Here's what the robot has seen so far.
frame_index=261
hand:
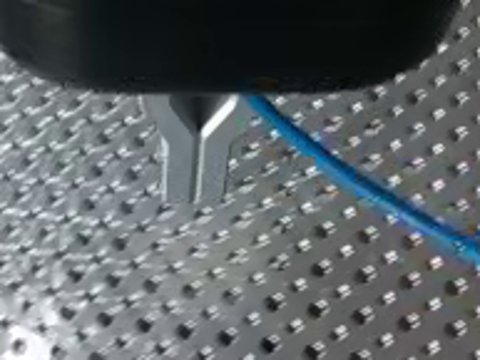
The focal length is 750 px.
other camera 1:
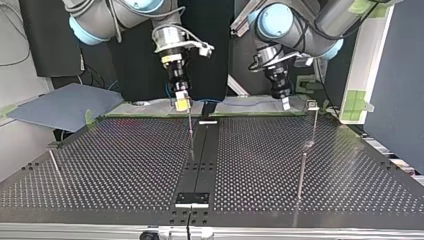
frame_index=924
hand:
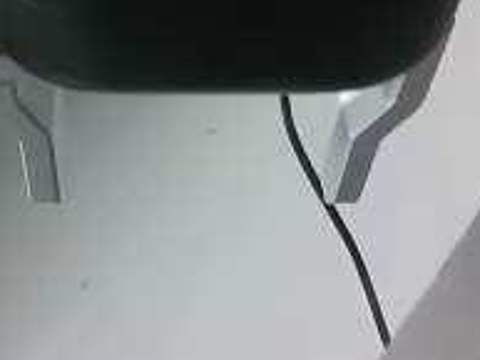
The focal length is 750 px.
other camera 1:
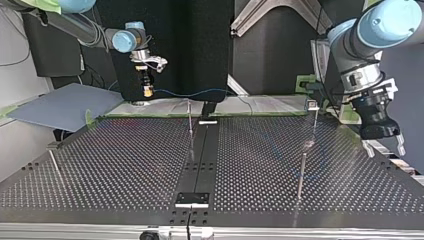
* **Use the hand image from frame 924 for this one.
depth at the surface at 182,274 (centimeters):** 126.0
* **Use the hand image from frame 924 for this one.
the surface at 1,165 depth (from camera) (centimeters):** 169.1
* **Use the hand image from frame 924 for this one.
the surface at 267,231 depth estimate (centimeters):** 123.9
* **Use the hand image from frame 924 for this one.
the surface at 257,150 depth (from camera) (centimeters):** 136.8
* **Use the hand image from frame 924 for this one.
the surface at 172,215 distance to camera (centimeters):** 135.8
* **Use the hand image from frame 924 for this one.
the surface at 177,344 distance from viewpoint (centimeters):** 117.7
